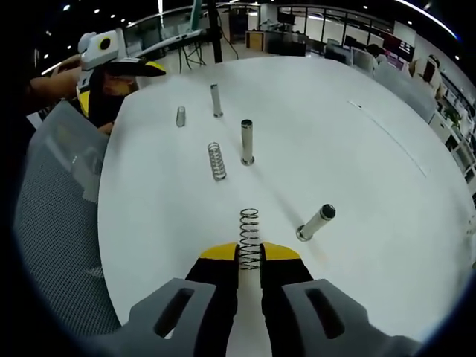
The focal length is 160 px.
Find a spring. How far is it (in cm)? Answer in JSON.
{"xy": [249, 227], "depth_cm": 14.8}
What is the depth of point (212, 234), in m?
0.144
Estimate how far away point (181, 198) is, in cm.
16.8
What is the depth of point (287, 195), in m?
0.168
